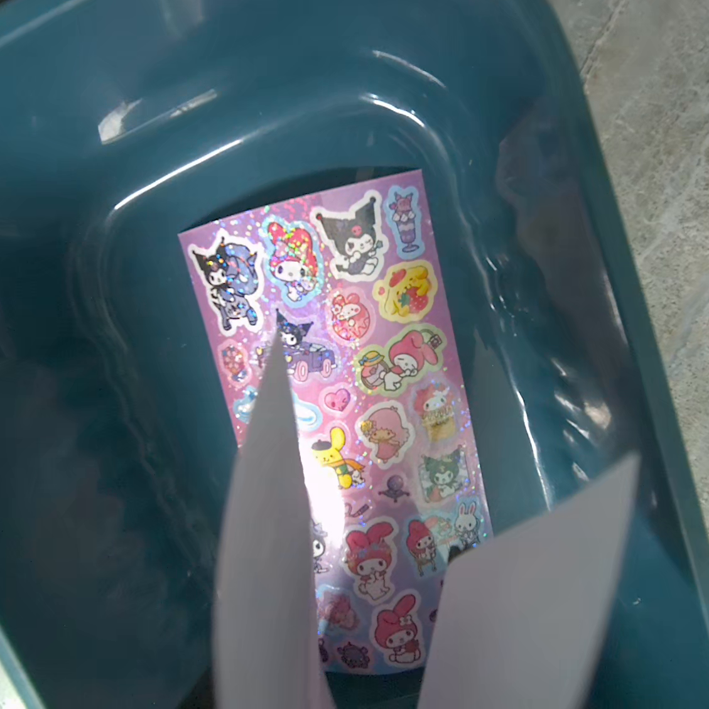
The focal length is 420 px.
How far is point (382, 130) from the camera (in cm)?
13.7
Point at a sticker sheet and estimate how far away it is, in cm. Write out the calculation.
Location: (318, 270)
Endpoints: (298, 198), (413, 668)
Size in pixels = √((413 - 298)² + (668 - 198)²) = 484 px
Physical size ≈ 17.4 cm
Distance from the camera = focal length · physical size / size in pixels = 420 · 17.4 / 484 = 15.1 cm
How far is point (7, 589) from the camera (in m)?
0.103
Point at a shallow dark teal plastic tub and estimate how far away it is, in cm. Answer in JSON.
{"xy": [171, 92], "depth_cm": 11.1}
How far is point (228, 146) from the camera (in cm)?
13.6
